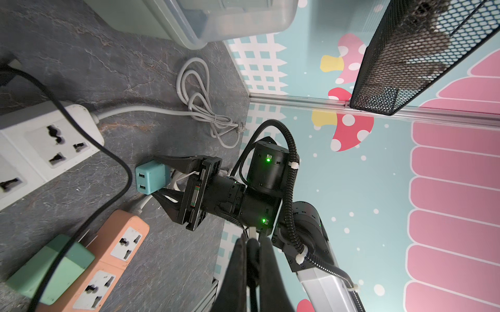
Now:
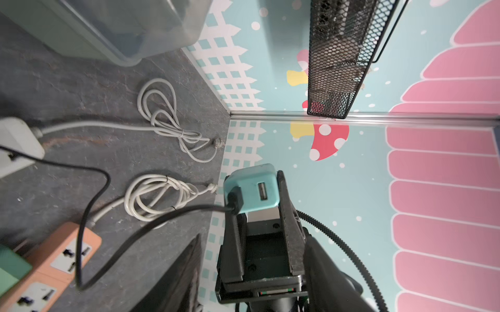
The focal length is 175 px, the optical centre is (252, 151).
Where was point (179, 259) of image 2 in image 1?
on the gripper
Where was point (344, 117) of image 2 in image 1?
[391, 114]
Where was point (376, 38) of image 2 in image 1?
[480, 36]
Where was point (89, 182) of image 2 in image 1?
[135, 170]
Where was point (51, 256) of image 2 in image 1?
[111, 245]
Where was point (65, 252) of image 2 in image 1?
[121, 241]
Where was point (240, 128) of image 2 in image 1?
[259, 112]
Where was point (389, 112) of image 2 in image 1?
[419, 107]
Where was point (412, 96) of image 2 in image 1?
[449, 92]
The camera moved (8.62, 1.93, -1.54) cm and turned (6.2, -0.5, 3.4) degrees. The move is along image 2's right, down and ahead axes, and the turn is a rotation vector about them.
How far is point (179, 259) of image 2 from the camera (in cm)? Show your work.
Match in image 1: it moves with the camera, so can't triangulate
Depth by eye: about 7.3 cm
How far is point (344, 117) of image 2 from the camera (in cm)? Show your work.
Match in image 1: (391, 114)
Lens distortion: small
Corrected for the turn = (391, 114) rotated by (-6.2, 0.5, -3.4) degrees = (389, 125)
Disparity in x = 389 - 344 = 45 px
Pixels from centre = 389 - 252 = 137 px
Depth = (focal length * move right - pixels from centre * move ahead) / disparity = (175 * 8.62 - 137 * (-1.54)) / 45 = (1508.5 - (-210.98)) / 45 = 1719.48 / 45 = 38.2 cm
